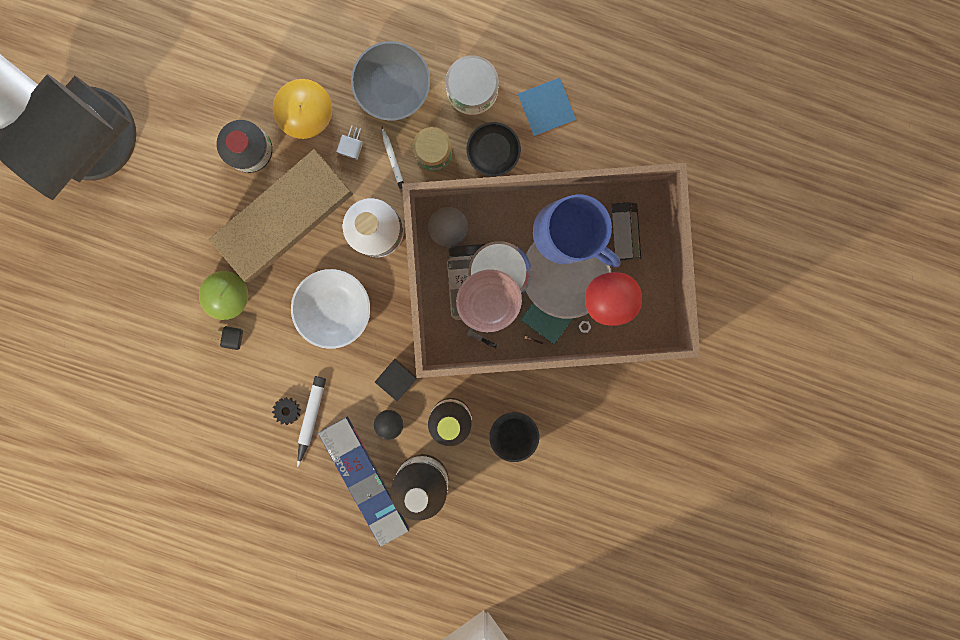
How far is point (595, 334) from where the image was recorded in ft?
9.785

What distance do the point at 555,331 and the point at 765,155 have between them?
401 mm

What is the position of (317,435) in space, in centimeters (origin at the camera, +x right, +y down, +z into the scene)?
(-23.4, 16.7, 298.7)

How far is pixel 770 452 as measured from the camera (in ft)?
9.802

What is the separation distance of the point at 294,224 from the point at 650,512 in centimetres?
65.8

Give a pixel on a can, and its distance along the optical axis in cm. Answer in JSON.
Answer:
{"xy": [472, 85], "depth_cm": 287.2}

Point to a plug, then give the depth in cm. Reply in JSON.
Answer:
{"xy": [230, 338], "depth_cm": 295.7}

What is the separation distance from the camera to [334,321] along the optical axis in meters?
2.981

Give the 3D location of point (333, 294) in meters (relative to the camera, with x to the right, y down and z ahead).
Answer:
(-0.211, -0.037, 2.981)

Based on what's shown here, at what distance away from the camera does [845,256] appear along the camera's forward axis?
2985 mm

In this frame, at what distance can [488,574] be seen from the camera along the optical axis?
9.807 ft

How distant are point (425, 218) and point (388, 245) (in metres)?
0.199

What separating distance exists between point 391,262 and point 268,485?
0.367m

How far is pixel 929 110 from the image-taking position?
2.982m

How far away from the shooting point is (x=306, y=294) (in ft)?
9.751

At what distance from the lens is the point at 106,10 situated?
298.0cm
